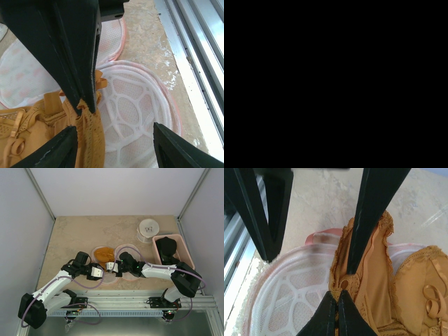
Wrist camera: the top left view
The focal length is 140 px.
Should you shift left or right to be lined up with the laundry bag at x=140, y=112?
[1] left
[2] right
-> 2
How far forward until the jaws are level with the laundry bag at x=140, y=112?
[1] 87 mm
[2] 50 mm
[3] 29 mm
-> 1
